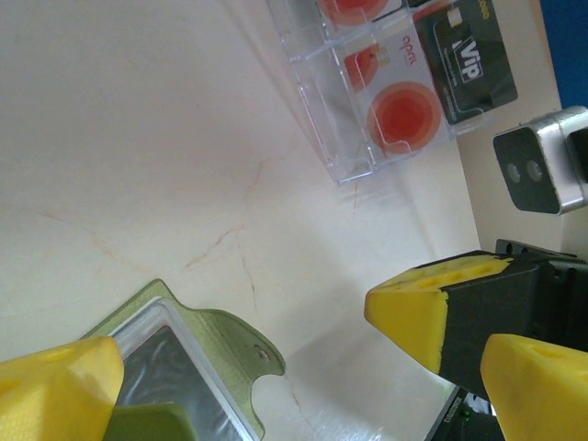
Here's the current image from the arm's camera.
**Question:** Under 600 mm from my fingertips to the black credit card at (460, 37)?
**Answer:** Yes.

